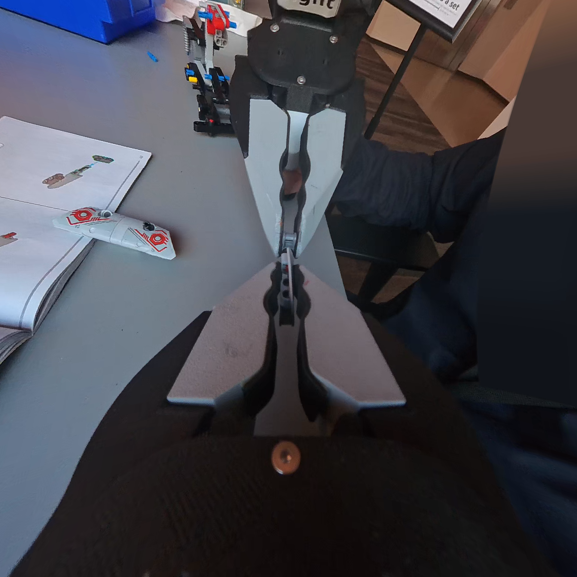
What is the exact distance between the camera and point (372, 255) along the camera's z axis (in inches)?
14.78

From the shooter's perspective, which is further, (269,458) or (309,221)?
(309,221)

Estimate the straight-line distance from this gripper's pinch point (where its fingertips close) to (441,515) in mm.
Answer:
126

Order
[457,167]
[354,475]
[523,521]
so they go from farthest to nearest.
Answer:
1. [457,167]
2. [523,521]
3. [354,475]

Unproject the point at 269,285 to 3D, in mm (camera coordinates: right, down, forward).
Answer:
(-9, -1, 110)

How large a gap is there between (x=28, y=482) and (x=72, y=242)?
141 mm

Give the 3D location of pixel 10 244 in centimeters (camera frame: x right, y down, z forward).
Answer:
(-18.3, -2.9, 15.9)

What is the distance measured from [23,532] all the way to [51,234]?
168 millimetres

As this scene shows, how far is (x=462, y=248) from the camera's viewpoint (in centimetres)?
25.4

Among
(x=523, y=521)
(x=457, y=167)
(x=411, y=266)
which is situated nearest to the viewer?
(x=523, y=521)

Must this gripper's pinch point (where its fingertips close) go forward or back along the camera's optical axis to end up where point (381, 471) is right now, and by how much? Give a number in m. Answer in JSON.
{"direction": "back", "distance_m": 0.104}

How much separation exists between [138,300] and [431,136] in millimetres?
3511

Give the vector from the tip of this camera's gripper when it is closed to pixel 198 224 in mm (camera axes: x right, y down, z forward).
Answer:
(-81, -43, 66)

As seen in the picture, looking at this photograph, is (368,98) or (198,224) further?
(368,98)

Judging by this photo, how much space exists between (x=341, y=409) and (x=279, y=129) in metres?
0.163

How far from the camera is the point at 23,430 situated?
0.392 ft

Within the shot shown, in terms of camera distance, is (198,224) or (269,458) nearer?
(269,458)

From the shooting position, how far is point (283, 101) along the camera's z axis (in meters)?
0.168

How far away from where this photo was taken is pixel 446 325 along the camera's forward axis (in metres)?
0.242

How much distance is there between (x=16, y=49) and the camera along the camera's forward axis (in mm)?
285

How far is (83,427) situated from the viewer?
126 mm

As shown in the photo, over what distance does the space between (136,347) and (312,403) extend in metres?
0.129

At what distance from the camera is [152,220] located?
0.681 feet

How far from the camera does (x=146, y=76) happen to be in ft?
1.087

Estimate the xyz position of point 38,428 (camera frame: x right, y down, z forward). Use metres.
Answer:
(-0.125, 0.070, 0.121)

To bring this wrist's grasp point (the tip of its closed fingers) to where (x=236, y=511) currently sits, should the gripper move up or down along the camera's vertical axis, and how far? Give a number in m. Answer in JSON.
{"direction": "down", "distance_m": 0.054}

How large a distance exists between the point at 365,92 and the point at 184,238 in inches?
145.06
